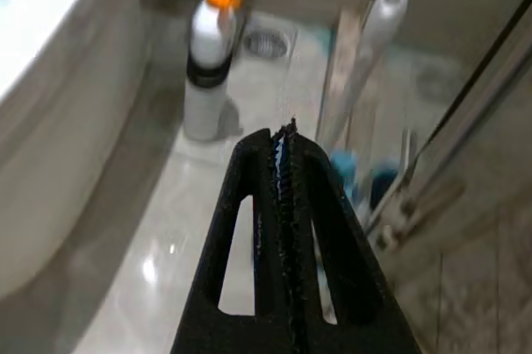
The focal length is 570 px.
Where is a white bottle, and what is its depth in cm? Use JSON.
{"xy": [215, 15], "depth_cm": 69.8}
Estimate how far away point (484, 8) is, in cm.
91.8
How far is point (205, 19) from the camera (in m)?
0.706
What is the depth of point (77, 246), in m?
0.784
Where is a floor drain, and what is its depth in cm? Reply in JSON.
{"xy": [266, 43], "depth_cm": 102.9}
